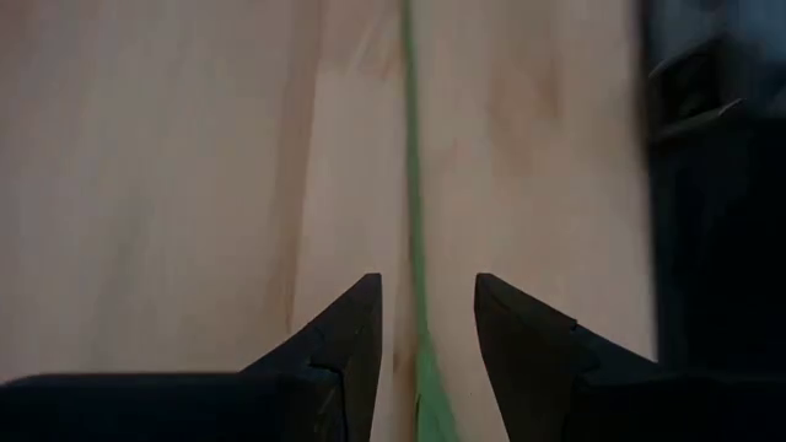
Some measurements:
distance from fingertips to the stem @ x=412, y=184 (cm): 10.1
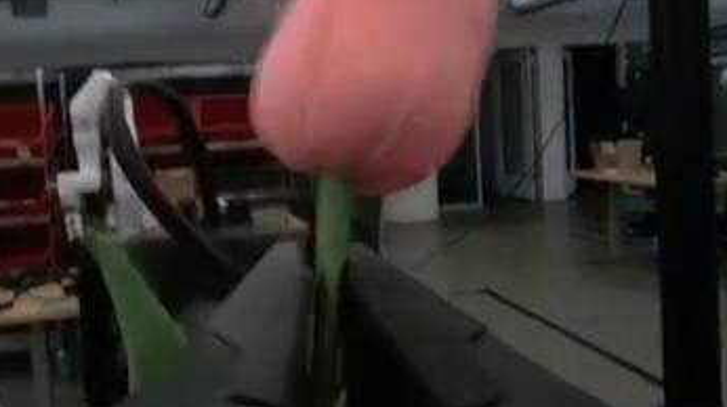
distance from fingertips to the pink tulip @ x=385, y=30 (cm): 4.2
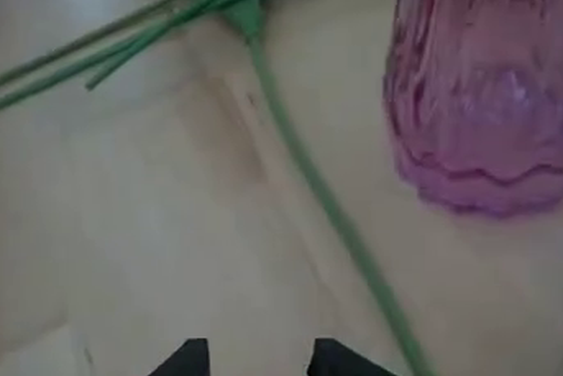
distance from fingertips to the purple vase (cm): 9.5
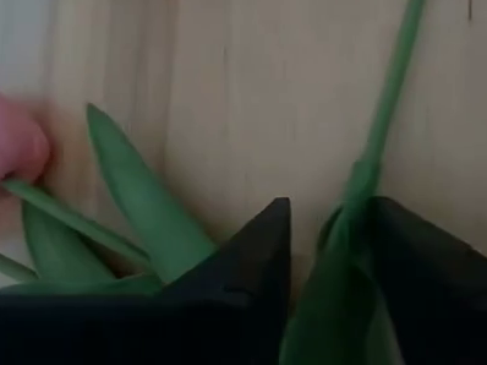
distance from fingertips to the leaf @ x=334, y=254 (cm): 1.0
